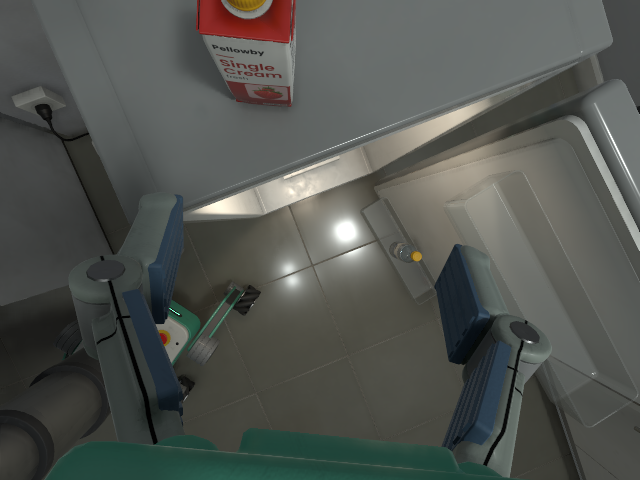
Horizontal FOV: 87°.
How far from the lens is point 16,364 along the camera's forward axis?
1290 mm

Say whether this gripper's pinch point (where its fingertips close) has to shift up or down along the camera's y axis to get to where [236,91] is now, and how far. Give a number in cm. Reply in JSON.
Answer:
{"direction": "up", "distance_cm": 13.2}

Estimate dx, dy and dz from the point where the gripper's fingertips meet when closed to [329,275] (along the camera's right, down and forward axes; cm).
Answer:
(3.8, 13.9, 122.5)

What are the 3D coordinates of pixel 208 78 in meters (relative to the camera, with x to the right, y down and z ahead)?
(-0.105, -0.152, 0.315)

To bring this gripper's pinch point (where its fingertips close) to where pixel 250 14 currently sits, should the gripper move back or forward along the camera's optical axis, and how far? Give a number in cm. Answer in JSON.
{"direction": "forward", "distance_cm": 7.0}

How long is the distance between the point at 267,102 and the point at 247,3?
12.2 centimetres

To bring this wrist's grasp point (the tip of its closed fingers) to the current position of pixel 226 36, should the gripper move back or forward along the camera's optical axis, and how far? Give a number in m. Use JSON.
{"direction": "forward", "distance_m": 0.071}

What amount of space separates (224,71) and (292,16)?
72 mm

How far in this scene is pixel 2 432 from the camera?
0.515 m

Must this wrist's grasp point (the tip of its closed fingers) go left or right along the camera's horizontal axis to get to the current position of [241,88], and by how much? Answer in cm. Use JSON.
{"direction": "left", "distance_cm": 6.5}

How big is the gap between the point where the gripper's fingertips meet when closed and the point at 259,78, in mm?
186

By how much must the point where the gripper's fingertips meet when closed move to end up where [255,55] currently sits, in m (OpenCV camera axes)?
(-0.042, -0.124, 0.090)

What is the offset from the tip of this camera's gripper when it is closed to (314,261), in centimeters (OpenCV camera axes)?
(-2.2, 8.2, 121.6)

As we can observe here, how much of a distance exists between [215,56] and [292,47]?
0.171 ft

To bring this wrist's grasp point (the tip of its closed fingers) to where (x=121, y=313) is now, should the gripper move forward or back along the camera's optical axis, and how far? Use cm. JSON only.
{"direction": "back", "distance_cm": 5.6}

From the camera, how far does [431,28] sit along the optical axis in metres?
0.326

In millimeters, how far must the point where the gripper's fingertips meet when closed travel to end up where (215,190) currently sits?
226

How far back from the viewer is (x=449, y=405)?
4.691 ft

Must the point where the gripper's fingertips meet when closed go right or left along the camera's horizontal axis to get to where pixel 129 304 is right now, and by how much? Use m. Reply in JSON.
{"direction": "left", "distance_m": 0.042}

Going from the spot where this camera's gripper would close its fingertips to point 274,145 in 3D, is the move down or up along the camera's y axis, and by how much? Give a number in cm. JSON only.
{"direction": "up", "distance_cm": 9.6}
